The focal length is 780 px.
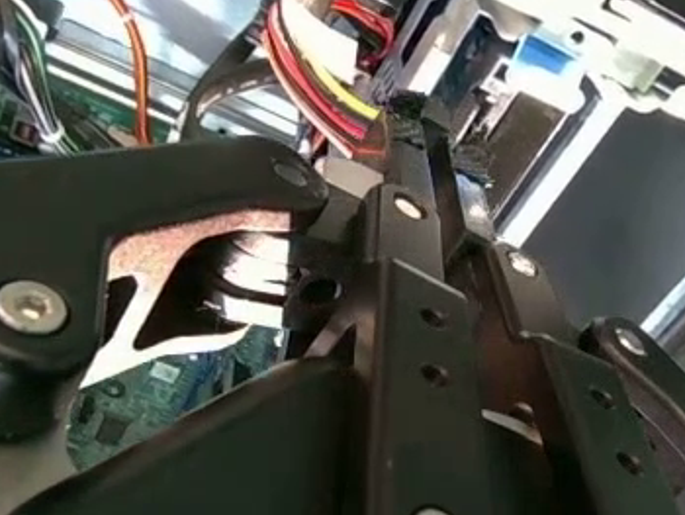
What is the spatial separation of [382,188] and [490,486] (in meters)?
0.062

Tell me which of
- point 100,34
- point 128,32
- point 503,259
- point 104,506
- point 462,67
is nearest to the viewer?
point 104,506

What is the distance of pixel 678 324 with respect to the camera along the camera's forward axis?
0.192 metres

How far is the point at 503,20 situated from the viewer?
6.51 inches

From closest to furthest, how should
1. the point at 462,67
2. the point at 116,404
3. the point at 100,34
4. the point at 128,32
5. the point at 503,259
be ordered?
the point at 503,259 < the point at 462,67 < the point at 128,32 < the point at 100,34 < the point at 116,404

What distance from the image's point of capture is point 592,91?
0.177 meters

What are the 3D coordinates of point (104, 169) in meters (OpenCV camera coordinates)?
(-0.028, -0.010, 0.092)

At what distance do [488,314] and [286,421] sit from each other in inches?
1.85

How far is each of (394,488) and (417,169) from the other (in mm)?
86

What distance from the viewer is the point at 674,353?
0.192m

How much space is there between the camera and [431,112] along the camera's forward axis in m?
0.162

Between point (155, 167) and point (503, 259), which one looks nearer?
point (155, 167)

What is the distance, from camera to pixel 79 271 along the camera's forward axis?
7.7cm

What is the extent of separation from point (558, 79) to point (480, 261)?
0.203 feet

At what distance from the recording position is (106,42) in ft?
1.062

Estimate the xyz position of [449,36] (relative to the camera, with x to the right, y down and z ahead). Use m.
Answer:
(0.025, -0.052, 0.181)

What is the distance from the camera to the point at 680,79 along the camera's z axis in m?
0.169

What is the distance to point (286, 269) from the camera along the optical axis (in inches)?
4.36

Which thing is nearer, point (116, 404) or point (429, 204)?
point (429, 204)

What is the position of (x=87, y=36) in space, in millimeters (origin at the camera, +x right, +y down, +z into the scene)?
(-107, -93, 323)

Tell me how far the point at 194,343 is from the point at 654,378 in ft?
0.219

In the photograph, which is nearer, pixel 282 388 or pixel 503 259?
pixel 282 388

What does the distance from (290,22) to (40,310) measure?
11.5 centimetres
